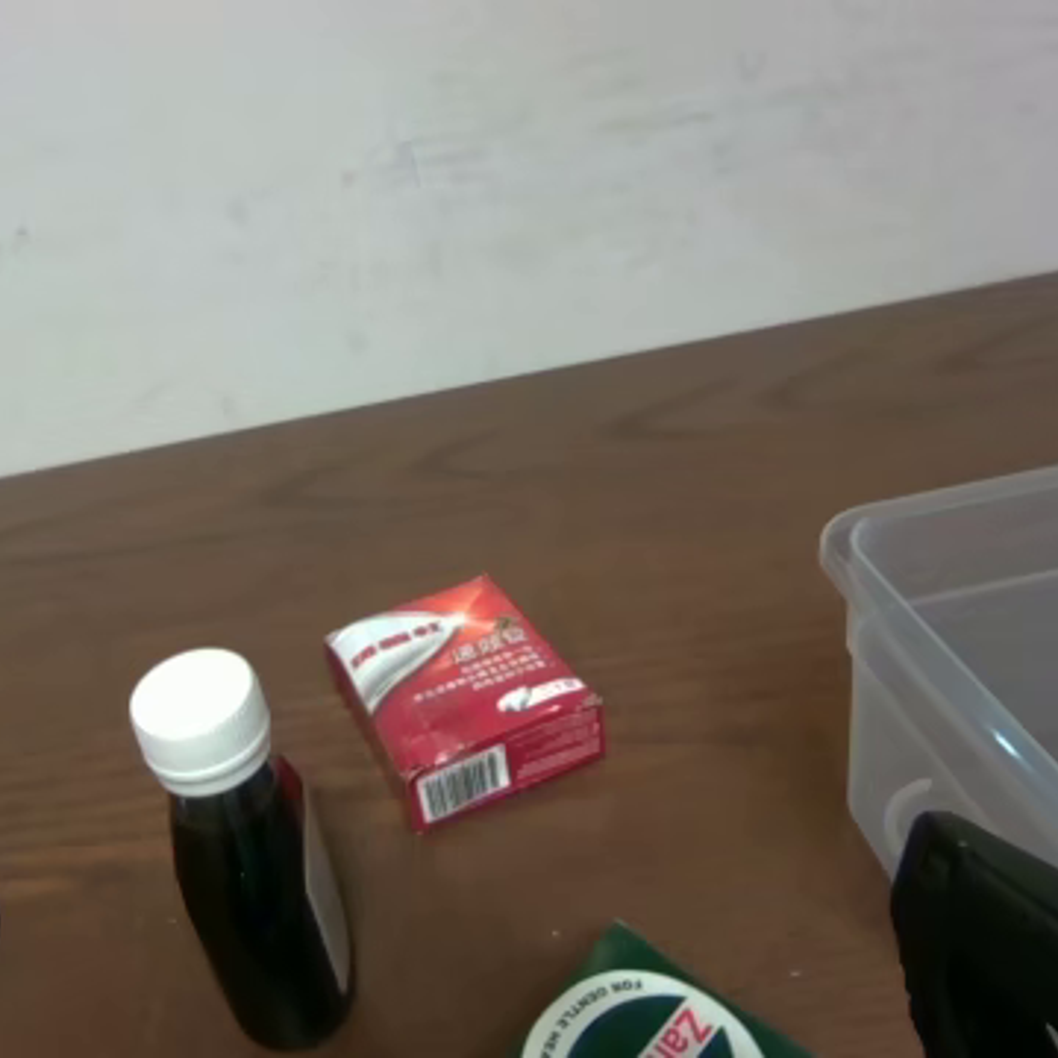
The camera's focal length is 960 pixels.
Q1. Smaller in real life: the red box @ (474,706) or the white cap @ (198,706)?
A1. The white cap.

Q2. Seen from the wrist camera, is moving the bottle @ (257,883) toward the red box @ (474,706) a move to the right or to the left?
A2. Right.

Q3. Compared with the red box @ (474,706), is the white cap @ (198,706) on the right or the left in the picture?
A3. Left.

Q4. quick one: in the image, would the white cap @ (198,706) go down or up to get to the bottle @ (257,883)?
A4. Down.

